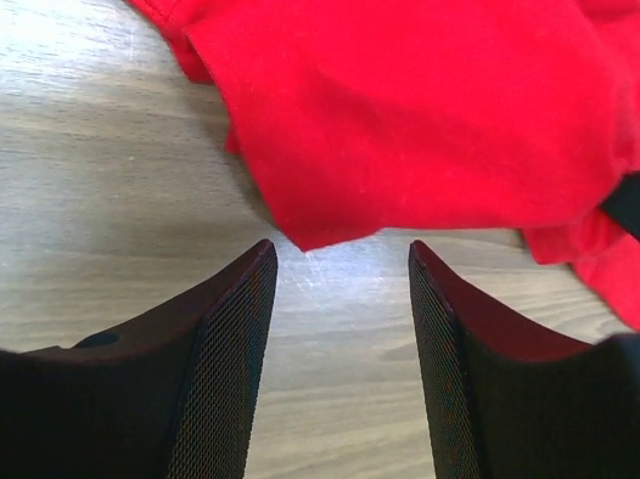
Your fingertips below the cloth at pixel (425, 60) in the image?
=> Yes.
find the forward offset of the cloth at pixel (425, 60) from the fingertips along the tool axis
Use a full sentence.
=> Depth-wise, along the approach, the cloth at pixel (425, 60) lies in front of the fingers by 0.050 metres.
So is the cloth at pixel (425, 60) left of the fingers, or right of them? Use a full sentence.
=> Relative to the gripper, the cloth at pixel (425, 60) is on the right.
